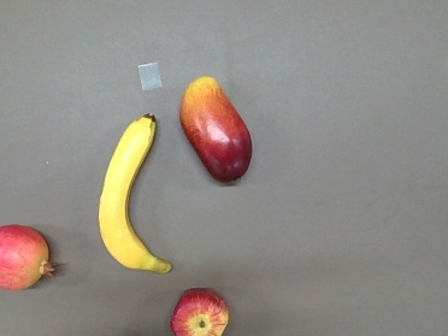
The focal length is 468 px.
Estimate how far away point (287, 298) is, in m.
0.589
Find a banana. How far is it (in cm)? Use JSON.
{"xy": [123, 195], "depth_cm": 54.5}
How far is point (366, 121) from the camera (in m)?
0.555
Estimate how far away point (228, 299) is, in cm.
59.2
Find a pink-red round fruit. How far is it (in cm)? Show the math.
Pixel: (15, 255)
Edge pixels: (0, 227), (30, 287)
Span in pixels = sqrt((30 - 0)^2 + (287 - 227)^2) = 67 px
Actual span: about 7.7 cm
Depth = focal length * actual span / span in pixels = 468 * 7.7 / 67 = 53.8 cm
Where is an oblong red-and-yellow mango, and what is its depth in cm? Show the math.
Pixel: (216, 128)
Edge pixels: (188, 86), (243, 174)
Span in pixels = sqrt((243 - 188)^2 + (174 - 86)^2) = 104 px
Actual span: about 11.6 cm
Depth = focal length * actual span / span in pixels = 468 * 11.6 / 104 = 52.2 cm
